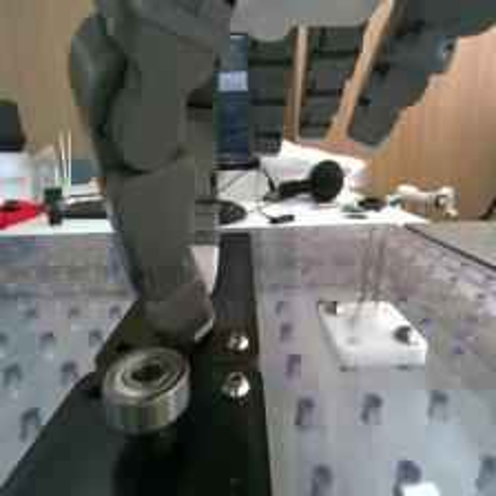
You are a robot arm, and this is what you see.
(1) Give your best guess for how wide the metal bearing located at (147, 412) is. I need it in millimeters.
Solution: 25 millimeters
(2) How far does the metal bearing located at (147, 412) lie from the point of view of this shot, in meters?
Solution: 0.078 meters
